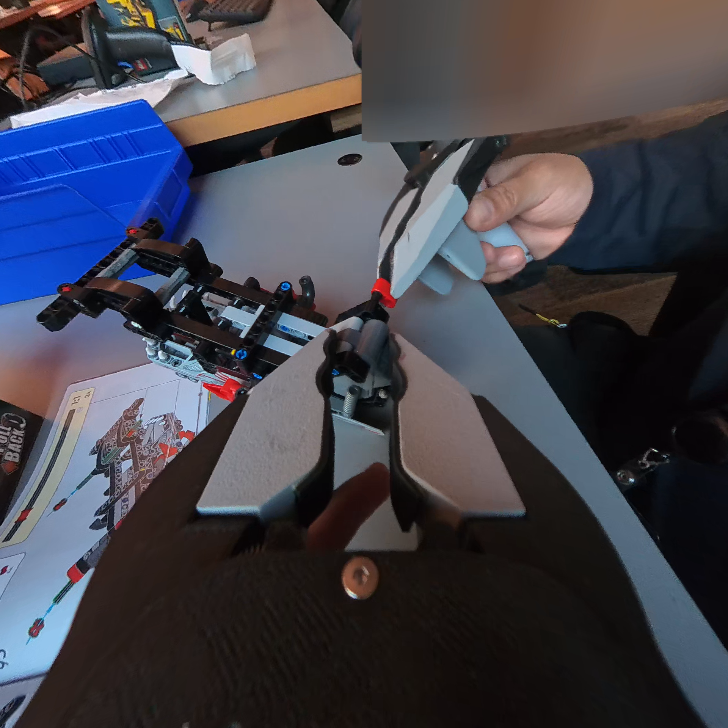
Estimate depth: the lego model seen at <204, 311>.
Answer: The camera sees the lego model seen at <204, 311> at a depth of 18.1 centimetres.
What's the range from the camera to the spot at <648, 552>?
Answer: Looking through the camera, the spot at <648, 552> is about 14.6 centimetres away.
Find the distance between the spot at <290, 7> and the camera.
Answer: The range from the camera to the spot at <290, 7> is 80.7 centimetres.
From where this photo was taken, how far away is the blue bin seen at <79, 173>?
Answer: The estimated depth of the blue bin seen at <79, 173> from the camera is 40.9 centimetres.
